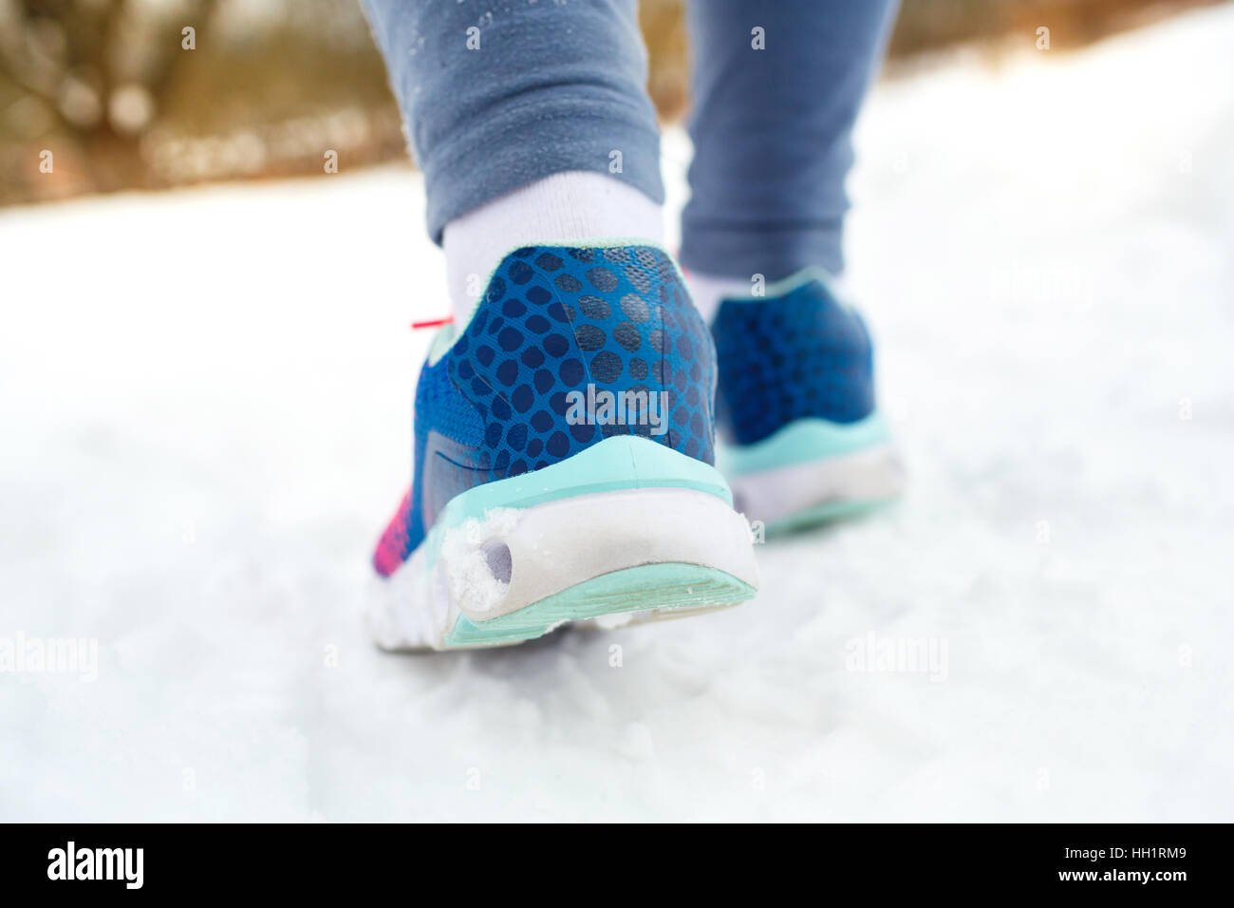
<question>In this picture, how far from the camera is the white ankle sock at (541, 225) in mm?</question>
<answer>320 mm</answer>
<question>In this picture, how far from the camera is the blue running shoe at (563, 460) in mm?</question>
<answer>301 mm</answer>
<question>In this picture, how far from the camera is the spot at pixel (79, 759) in mm?</question>
<answer>316 mm</answer>
<question>In this picture, how far from the camera is the spot at pixel (439, 18) in mm?</question>
<answer>311 mm</answer>
<question>In this picture, how far from the camera is the spot at pixel (537, 123) in mm?</question>
<answer>314 mm</answer>
<question>In this picture, how far from the camera is the spot at pixel (604, 241) in mm?</question>
<answer>316 mm</answer>
